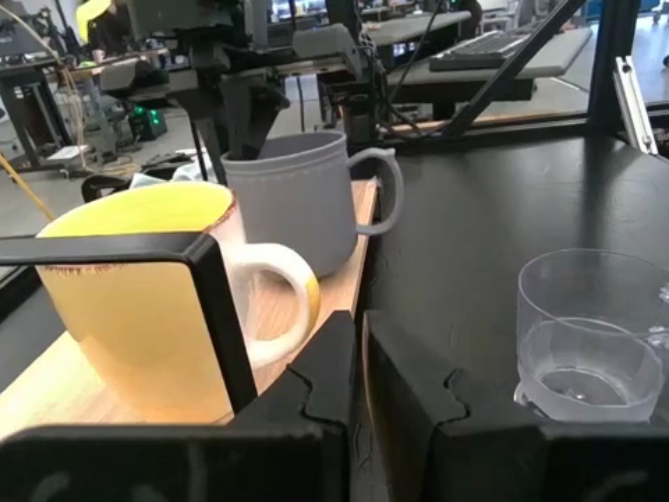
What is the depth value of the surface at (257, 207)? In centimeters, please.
The camera is 31.5 centimeters from the surface at (257, 207).
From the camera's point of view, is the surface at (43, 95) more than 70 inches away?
yes
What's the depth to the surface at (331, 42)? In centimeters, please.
The depth is 27.7 centimeters.
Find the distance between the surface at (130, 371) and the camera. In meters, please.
Estimated at 0.184 meters.
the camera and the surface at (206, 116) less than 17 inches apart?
yes
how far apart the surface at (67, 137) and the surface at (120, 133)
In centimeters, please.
Around 45.6 centimeters, point to point.
